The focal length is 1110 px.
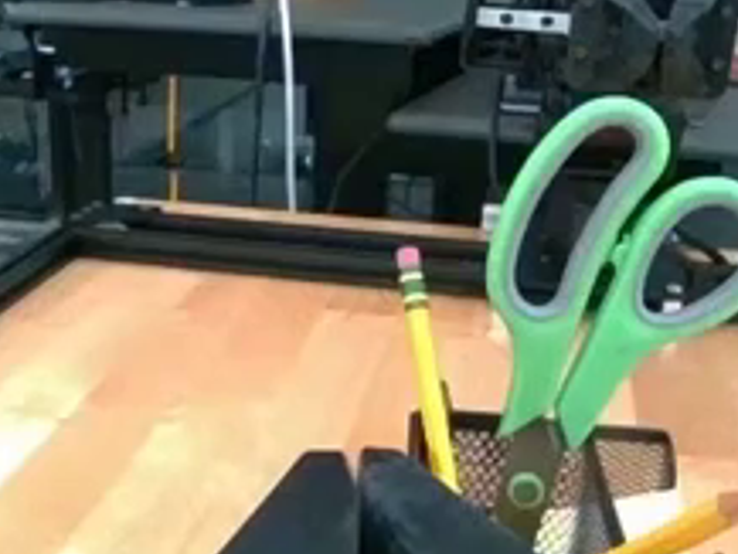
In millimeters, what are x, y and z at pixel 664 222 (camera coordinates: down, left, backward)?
(-15, -82, -322)

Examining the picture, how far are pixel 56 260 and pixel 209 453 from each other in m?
0.30

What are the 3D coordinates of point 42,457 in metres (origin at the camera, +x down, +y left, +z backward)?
(0.086, 0.156, -0.508)

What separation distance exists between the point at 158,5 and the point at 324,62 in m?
0.23

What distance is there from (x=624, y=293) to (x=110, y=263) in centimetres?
53.0

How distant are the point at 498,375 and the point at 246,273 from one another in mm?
221

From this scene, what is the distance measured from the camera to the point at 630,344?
0.33 m

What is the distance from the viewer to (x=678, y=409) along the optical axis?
0.61m

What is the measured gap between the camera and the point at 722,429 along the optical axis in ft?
1.93

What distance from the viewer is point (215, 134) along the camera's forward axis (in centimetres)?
265.6

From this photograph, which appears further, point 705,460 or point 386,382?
point 386,382

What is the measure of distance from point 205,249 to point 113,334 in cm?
14.8

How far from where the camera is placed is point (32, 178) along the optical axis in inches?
144.11

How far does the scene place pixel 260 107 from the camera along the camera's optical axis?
1.12m

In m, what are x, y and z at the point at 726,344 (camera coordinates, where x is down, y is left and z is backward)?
(0.043, -0.217, -0.704)

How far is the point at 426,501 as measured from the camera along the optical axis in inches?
3.57

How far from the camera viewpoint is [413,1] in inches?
51.44

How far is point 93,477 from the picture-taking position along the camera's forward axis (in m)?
0.49

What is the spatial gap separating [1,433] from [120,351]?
0.12m
